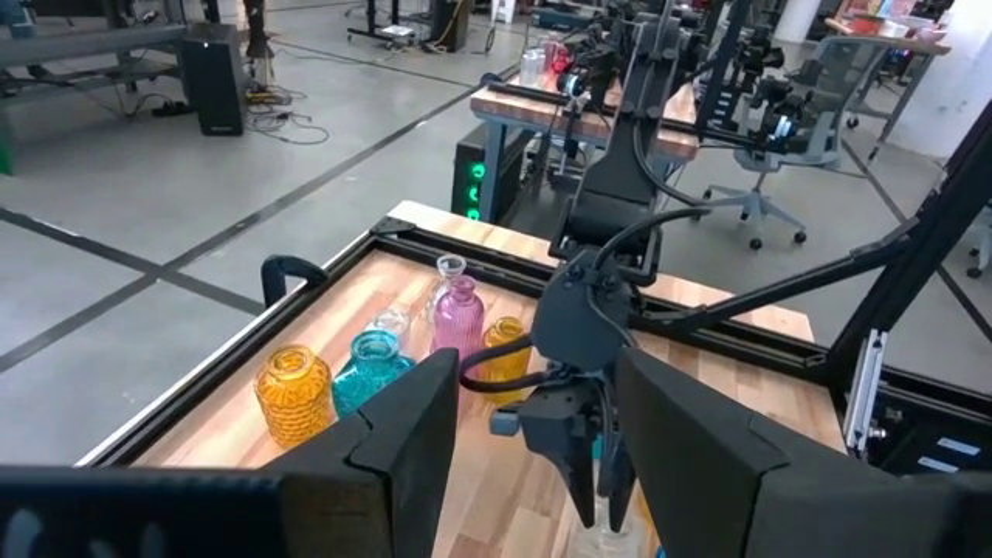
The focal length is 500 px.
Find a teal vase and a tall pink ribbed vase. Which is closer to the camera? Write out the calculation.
Teal vase: pixel (377, 365), depth: about 48.6 cm
Tall pink ribbed vase: pixel (459, 312), depth: about 60.0 cm
Compare the depths: 48.6 < 60.0
Closer to the camera: teal vase
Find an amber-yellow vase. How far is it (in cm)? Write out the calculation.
Position in the image: (295, 377)
Edge pixels: (261, 407), (329, 382)
Span in pixels = sqrt((329 - 261)^2 + (407 - 382)^2) = 72 px
Physical span: about 6.8 cm
Depth = focal length * physical span / span in pixels = 500 * 6.8 / 72 = 47.2 cm
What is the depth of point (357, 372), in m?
0.485
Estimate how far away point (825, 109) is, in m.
2.683
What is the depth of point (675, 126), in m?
1.742
